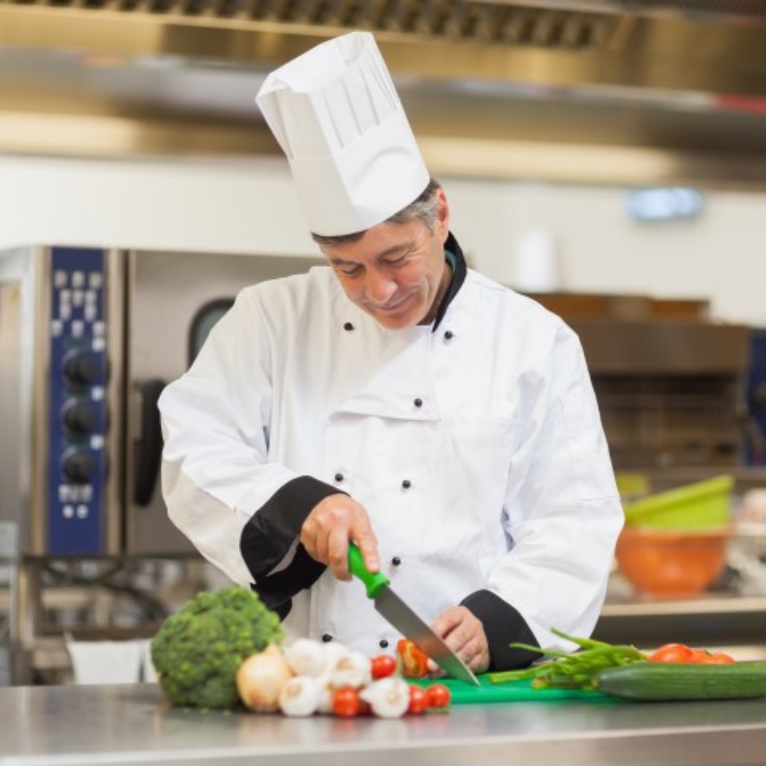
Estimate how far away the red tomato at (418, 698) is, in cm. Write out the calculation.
Edge pixels: (416, 685), (416, 715)
True size ≈ 3.6 cm
Size in pixels = 715 − 685 = 30 px
Focal length ≈ 2530 px
Depth = focal length × true size / size in pixels = 2530 × 3.6 / 30 = 303.6 cm
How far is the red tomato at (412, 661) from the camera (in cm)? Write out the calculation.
Edge pixels: (408, 640), (409, 678)
True size ≈ 4.8 cm
Size in pixels = √((409 − 408)² + (678 − 640)²) = 38 px
Depth = focal length × true size / size in pixels = 2530 × 4.8 / 38 = 319.6 cm
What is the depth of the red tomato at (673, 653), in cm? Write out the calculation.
Edge pixels: (650, 654), (691, 655)
True size ≈ 5.3 cm
Size in pixels = √((691 − 650)² + (655 − 654)²) = 41 px
Depth = focal length × true size / size in pixels = 2530 × 5.3 / 41 = 327.0 cm
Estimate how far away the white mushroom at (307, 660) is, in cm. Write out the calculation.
Edge pixels: (284, 657), (326, 657)
True size ≈ 5.0 cm
Size in pixels = 326 − 284 = 42 px
Depth = focal length × true size / size in pixels = 2530 × 5.0 / 42 = 301.2 cm
